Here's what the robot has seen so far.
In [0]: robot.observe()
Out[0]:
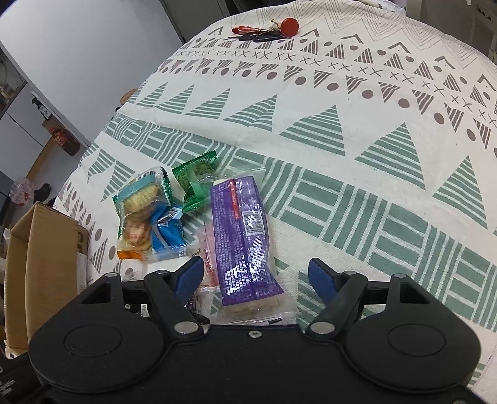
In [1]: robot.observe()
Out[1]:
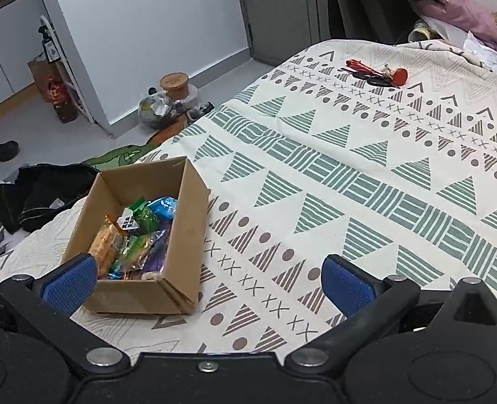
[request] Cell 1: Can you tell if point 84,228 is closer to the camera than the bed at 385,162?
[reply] yes
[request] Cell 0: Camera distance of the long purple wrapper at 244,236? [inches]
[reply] 6.5
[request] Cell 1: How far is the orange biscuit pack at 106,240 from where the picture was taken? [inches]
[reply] 17.3
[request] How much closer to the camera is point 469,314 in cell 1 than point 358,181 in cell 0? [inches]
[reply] 4.2
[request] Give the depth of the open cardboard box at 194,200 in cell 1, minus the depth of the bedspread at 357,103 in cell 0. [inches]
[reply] 9.1
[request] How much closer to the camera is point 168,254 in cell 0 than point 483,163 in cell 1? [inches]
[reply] 10.7
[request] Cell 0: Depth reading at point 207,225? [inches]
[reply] 8.1
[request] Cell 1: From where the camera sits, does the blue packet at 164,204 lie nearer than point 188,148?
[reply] yes
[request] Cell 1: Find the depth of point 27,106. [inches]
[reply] 77.8
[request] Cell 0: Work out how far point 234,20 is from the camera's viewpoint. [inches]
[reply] 17.0
